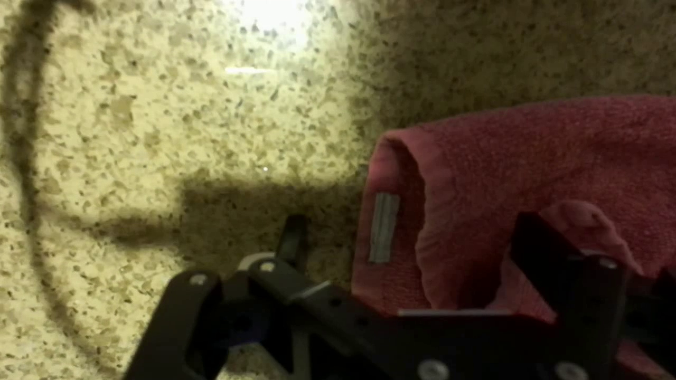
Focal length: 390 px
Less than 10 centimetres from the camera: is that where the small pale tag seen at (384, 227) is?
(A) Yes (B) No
(B) No

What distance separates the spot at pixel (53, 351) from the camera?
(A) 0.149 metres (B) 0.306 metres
(A) 0.149 metres

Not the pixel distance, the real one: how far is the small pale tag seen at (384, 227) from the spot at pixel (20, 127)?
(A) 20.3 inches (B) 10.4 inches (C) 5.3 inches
(C) 5.3 inches

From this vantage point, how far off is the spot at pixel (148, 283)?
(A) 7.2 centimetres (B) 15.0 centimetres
(B) 15.0 centimetres

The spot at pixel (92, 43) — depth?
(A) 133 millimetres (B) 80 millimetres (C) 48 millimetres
(A) 133 millimetres

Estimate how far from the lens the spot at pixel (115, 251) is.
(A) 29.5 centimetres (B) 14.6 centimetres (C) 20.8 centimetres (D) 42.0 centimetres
(B) 14.6 centimetres

